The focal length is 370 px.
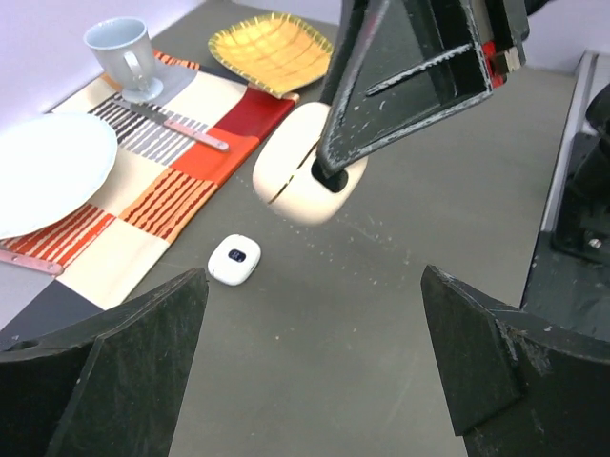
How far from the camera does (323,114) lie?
163mm

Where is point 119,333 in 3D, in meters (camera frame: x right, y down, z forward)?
(-0.044, 0.024, 0.085)

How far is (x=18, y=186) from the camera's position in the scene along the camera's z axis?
0.457 m

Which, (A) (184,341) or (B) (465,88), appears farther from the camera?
(B) (465,88)

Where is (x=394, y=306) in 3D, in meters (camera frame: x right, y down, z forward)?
(0.082, 0.075, 0.363)

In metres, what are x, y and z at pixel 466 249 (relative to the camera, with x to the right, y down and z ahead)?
(0.167, 0.022, 0.396)

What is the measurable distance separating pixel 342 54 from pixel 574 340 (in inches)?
5.91

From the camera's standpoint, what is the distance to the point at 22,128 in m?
0.492

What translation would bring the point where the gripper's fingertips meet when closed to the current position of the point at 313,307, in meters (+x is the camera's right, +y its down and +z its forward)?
(0.002, 0.057, 0.217)

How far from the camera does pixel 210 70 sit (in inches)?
23.58

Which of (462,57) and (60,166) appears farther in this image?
(60,166)

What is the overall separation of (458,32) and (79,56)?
0.678 metres

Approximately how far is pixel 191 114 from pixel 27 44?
0.877 ft

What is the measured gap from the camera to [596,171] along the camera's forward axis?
386 mm

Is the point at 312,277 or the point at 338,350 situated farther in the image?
the point at 312,277

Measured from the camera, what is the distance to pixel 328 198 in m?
0.165

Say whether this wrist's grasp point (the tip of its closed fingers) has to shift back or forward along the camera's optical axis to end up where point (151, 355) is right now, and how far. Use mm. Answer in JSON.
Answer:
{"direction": "back", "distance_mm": 48}

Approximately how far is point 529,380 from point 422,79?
13.4 cm

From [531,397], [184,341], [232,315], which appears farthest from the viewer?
[232,315]

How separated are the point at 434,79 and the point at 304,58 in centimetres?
47.6

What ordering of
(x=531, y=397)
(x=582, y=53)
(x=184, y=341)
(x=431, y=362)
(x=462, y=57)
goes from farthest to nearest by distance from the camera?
(x=582, y=53)
(x=431, y=362)
(x=462, y=57)
(x=184, y=341)
(x=531, y=397)

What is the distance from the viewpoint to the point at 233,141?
50.7 cm

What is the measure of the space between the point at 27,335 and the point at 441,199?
18.10 inches

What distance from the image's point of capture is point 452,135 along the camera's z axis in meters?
0.499

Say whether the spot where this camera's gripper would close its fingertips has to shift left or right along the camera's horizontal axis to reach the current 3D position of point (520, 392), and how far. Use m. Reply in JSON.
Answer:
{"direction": "right", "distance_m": 0.043}

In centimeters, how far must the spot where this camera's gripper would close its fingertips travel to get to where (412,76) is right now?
9.8

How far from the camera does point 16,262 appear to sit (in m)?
0.402
